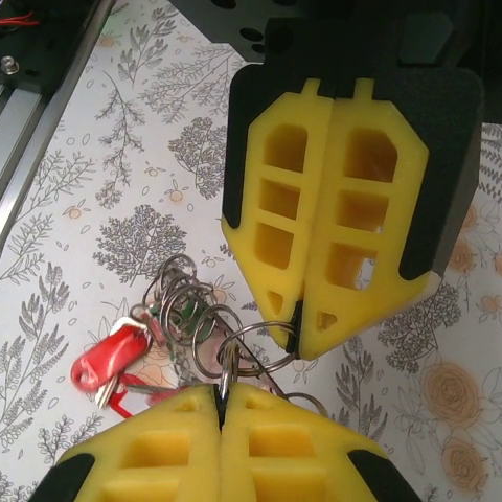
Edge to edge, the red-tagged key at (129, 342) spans 2.1 cm.
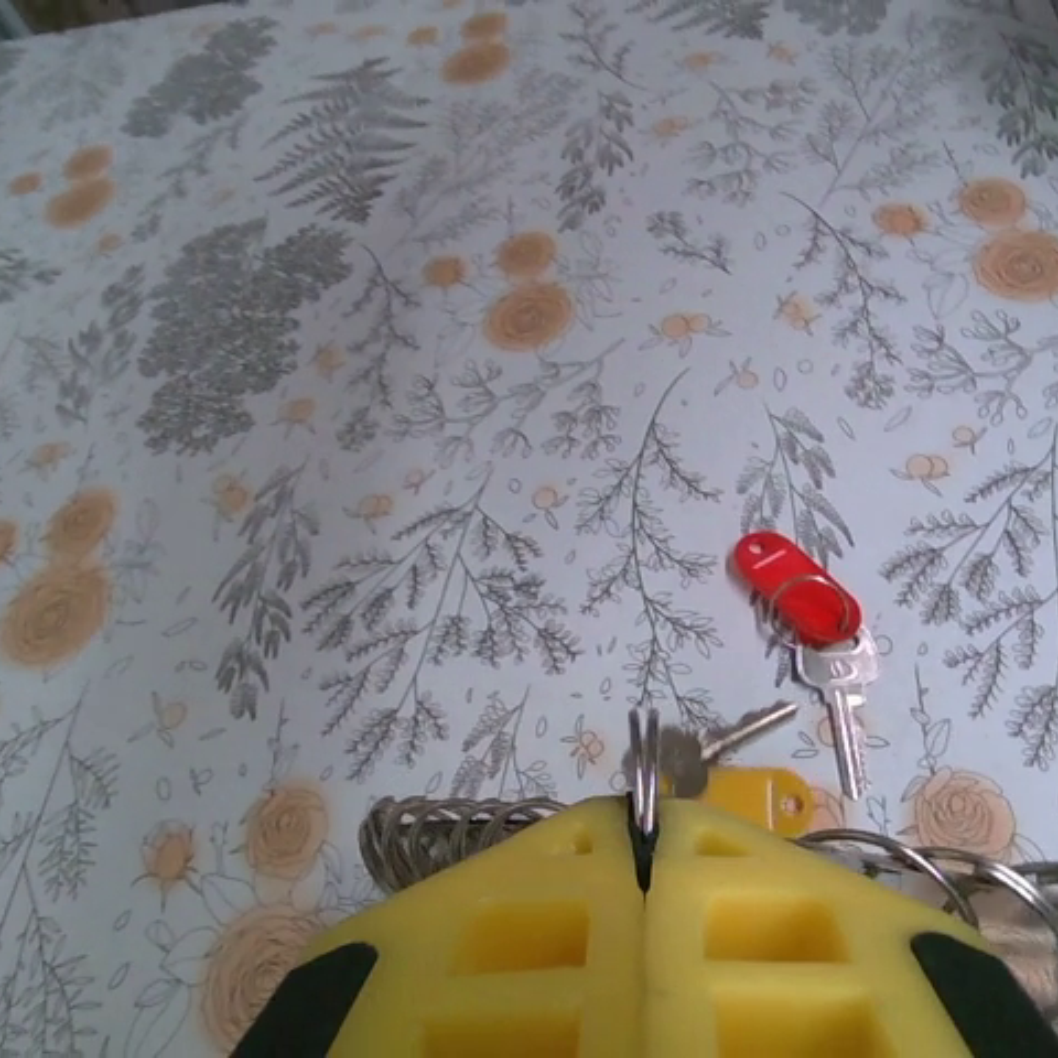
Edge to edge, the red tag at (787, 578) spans 2.0 cm.
